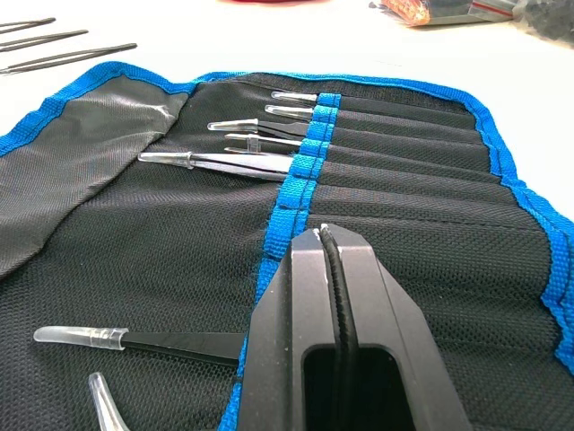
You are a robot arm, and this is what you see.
Estimate how far from the lens the surface at <556, 405> is. Give it in mm. A rough figure will do. Reply in plain English. Answer: About 82 millimetres.
Estimate how far from the lens the surface at <511, 392> is. Give it in mm. A rough figure will do. Reply in plain English. Answer: About 84 millimetres.
Estimate how far from the lens the surface at <235, 92> is. Give it in mm. A rough figure will do. Reply in plain English. Answer: About 201 millimetres.
Estimate how far from the lens the surface at <76, 384> is. Give it in mm. A rough figure will do. Reply in plain English. Answer: About 86 millimetres.
